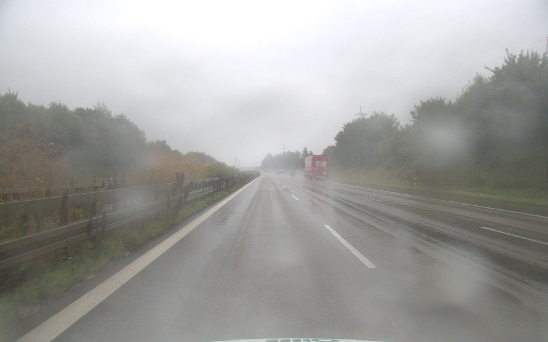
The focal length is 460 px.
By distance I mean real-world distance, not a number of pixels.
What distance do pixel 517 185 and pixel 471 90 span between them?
1565 centimetres

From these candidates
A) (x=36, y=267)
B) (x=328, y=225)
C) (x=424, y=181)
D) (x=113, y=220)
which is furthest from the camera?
(x=424, y=181)

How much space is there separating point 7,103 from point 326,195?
44816mm

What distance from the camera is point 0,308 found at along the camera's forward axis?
16.0ft

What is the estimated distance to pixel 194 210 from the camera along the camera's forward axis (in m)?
16.4

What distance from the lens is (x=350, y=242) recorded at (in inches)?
383

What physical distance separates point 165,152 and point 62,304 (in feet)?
45.9

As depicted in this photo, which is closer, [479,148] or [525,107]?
[525,107]

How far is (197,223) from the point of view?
1337 centimetres

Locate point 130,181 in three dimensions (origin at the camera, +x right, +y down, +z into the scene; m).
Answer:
(-5.65, 0.49, 17.51)

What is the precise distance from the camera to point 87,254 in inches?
283

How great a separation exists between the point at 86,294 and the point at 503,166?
119ft

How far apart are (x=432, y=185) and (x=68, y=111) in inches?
2141

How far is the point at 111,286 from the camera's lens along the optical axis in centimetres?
600

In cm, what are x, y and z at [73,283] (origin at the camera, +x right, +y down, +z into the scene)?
(-272, 145, 611)

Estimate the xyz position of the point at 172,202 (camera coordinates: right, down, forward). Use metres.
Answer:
(-2.97, 0.93, 12.97)

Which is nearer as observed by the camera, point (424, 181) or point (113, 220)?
point (113, 220)

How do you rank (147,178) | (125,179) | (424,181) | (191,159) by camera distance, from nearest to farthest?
1. (125,179)
2. (147,178)
3. (191,159)
4. (424,181)

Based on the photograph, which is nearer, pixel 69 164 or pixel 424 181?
pixel 69 164

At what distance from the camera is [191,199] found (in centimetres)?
1794

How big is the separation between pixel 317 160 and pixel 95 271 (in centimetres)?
6385

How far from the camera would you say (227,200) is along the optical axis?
23.8 metres

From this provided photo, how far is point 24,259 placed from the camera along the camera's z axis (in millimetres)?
5611
